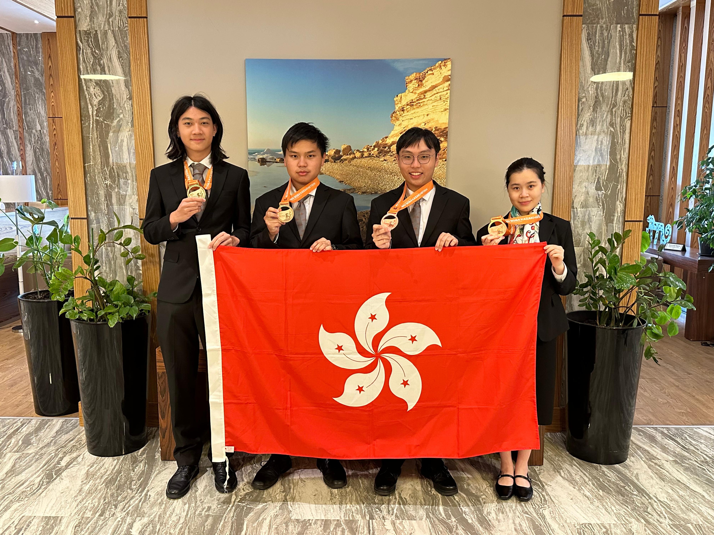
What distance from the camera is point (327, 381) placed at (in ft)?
7.11

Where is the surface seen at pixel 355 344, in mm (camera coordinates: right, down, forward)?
(-7, 330, 2152)

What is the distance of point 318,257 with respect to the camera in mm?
2137

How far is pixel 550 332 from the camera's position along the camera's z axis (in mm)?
2244

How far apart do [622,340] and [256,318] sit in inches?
69.3

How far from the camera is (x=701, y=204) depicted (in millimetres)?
4430

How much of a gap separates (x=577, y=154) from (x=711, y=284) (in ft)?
8.89

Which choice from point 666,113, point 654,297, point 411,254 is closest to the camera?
point 411,254

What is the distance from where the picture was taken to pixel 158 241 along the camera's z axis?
221cm

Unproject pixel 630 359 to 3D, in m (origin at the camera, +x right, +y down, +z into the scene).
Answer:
(1.35, 0.45, 2.47)

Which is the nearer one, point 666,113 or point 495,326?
point 495,326

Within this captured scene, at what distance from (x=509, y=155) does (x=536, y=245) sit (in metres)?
0.84

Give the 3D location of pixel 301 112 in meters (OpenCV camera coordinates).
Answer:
(-0.30, -0.85, 2.75)

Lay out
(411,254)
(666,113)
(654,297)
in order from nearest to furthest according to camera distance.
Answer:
(411,254)
(654,297)
(666,113)

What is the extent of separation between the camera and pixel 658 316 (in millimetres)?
2463

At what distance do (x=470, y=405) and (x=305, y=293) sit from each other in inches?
33.9

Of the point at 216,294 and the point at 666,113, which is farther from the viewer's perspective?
the point at 666,113

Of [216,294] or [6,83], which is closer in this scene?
[216,294]

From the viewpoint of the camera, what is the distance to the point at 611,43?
268cm

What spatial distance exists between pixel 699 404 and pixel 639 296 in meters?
1.30

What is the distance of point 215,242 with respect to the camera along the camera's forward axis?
2.12m

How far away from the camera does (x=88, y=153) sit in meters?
2.79

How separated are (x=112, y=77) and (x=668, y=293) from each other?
3051 mm
